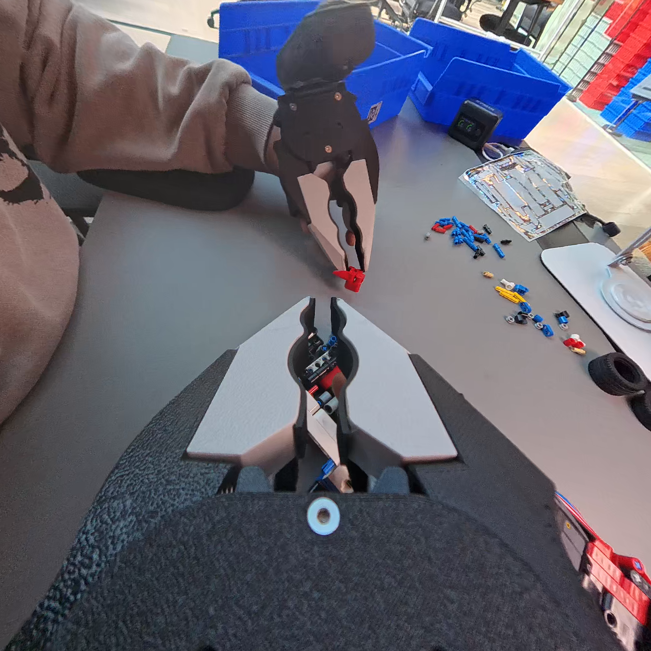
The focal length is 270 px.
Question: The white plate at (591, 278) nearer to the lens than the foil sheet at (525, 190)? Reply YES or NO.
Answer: YES

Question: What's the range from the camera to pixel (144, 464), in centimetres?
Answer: 6.1

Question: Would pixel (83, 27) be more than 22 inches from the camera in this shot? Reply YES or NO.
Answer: NO

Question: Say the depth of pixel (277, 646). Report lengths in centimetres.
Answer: 3.7

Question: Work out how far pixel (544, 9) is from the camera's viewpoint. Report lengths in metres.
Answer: 2.484

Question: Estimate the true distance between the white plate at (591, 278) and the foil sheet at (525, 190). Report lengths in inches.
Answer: 7.2

